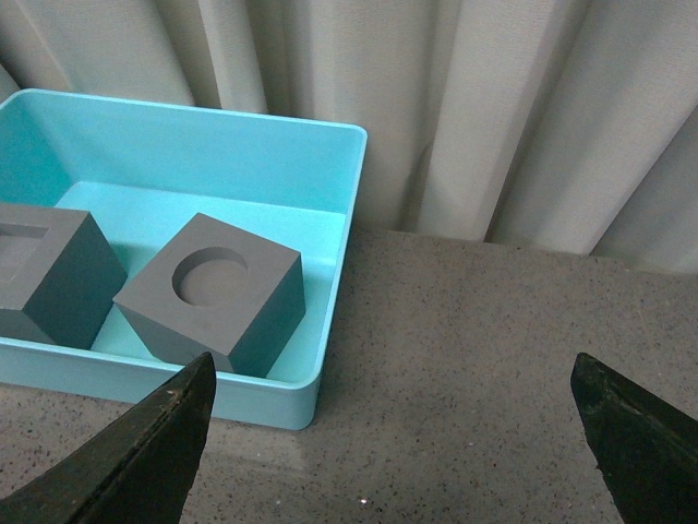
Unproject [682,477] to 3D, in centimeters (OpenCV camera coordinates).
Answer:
(5.5, 3.5, 7.1)

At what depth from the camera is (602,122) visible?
34.1 cm

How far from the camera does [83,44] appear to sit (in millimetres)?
335

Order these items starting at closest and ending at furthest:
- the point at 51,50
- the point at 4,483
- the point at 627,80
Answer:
the point at 4,483, the point at 627,80, the point at 51,50

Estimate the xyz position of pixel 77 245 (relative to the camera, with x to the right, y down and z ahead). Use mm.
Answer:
(-196, -16, 310)

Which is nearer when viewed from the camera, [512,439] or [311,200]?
[512,439]

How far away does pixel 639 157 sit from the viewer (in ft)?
1.103

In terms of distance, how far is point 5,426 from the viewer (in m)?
0.302

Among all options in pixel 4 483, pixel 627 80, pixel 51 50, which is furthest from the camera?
pixel 51 50

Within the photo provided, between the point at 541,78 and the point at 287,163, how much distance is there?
0.720 feet

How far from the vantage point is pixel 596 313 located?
379 mm

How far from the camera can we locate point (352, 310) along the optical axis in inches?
14.61

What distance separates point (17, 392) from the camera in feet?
1.038

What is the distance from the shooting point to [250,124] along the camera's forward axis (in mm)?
377

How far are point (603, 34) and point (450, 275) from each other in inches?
8.53

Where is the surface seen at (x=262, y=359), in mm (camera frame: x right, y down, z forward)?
(-62, 66, 308)

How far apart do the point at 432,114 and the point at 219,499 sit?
35.3 centimetres

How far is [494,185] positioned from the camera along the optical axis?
0.378m

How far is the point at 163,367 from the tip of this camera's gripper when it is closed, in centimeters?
16.7

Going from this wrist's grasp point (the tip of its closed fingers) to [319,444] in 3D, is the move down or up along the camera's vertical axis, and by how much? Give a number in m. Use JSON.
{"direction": "down", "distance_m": 0.101}

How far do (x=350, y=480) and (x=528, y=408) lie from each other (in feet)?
0.466

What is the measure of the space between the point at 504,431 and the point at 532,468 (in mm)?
29

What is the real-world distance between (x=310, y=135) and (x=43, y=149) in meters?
0.261

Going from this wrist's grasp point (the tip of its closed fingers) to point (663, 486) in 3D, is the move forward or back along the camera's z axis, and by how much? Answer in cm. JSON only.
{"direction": "back", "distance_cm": 2.6}

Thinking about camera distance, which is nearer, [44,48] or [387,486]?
[387,486]

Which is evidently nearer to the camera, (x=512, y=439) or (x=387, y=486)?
(x=387, y=486)

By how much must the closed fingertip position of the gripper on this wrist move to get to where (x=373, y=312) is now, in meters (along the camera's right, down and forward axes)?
(0.012, 0.016, 0.270)
